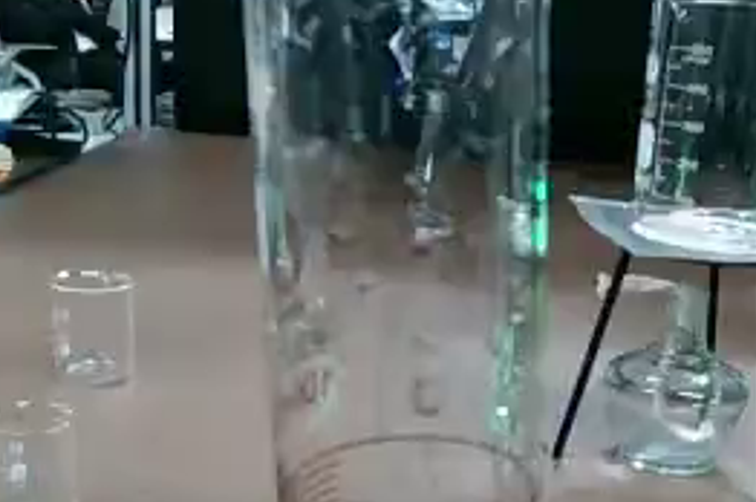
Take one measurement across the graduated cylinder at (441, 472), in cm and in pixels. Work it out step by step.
True span ≈ 2.9 cm
Edge pixels: (276, 482), (544, 467)
Apparent span = √((544 − 276)² + (482 − 467)²) = 268 px
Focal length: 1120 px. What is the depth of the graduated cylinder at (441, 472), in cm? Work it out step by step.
Depth = focal length × true span / apparent span = 1120 × 2.9 / 268 = 12.1 cm
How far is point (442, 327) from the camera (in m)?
0.114
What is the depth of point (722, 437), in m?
0.618
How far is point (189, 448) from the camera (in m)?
0.575
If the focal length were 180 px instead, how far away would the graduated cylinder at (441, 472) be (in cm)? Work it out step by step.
Depth = focal length × true span / apparent span = 180 × 2.9 / 268 = 1.9 cm
